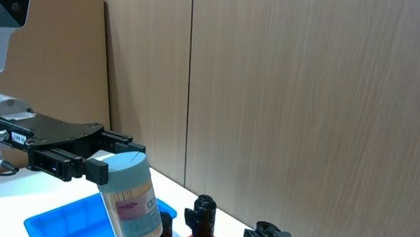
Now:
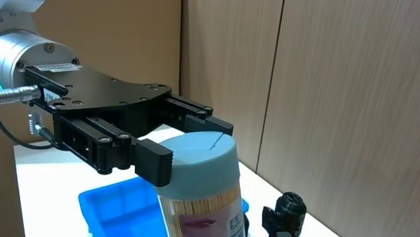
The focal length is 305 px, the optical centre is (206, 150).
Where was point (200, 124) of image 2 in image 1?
[125, 147]
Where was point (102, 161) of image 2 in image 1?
[65, 174]
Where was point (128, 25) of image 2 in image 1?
[57, 64]
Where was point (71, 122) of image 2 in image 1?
[41, 152]
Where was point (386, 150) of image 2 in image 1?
[274, 157]
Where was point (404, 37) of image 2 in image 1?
[274, 75]
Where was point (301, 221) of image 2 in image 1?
[213, 215]
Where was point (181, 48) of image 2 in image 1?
[109, 82]
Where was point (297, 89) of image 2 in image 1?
[208, 114]
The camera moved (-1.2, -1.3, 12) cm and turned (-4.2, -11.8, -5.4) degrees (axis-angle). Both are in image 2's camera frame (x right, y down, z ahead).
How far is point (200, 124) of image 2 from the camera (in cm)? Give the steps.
In image 1: (125, 147)
Lens distortion: small
Corrected for the turn = (125, 147) rotated by (4.2, 11.8, 5.4) degrees = (191, 120)
Shift in x = 191 - 200 = -9 px, too small to triangulate
Depth by eye ~ 19.2 cm
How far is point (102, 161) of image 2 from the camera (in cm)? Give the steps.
In image 1: (65, 174)
Lens distortion: small
Corrected for the turn = (65, 174) rotated by (4.2, 11.8, 5.4) degrees = (135, 141)
Shift in x = 135 - 102 = 33 px
Pixels from centre = 135 - 206 = -71 px
Depth = (focal length * move right - pixels from centre * move ahead) / shift = (305 * (-1.2) - (-71) * 12) / 33 = (-366 - (-852)) / 33 = 486 / 33 = 14.7 cm
